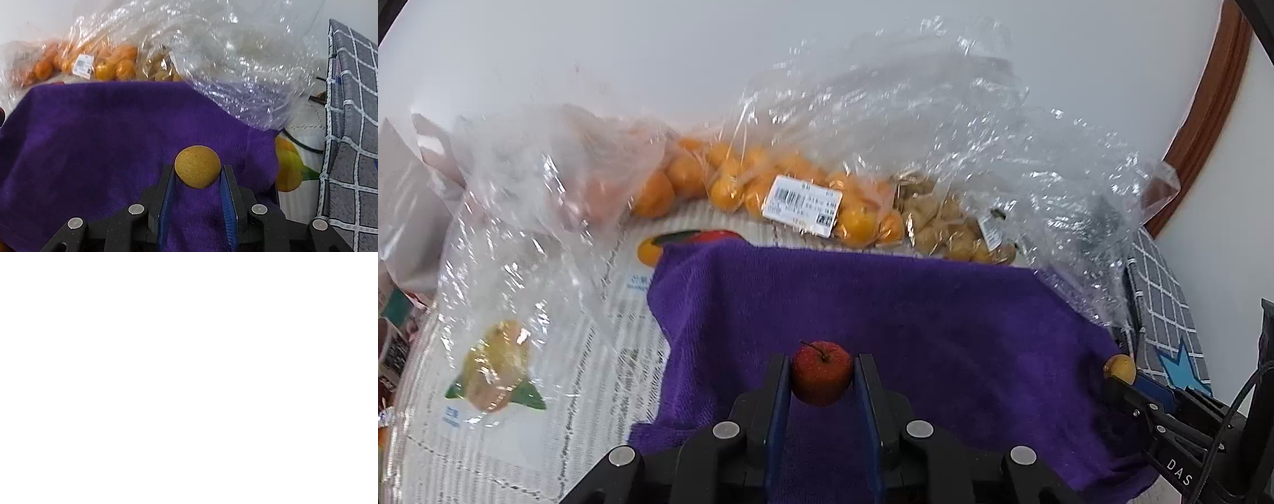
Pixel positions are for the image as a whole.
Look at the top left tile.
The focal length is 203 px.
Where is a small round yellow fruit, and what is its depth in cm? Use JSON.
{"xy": [198, 166], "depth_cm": 10.8}
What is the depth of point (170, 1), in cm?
25.6
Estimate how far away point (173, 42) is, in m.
0.247
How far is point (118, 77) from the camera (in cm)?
28.1
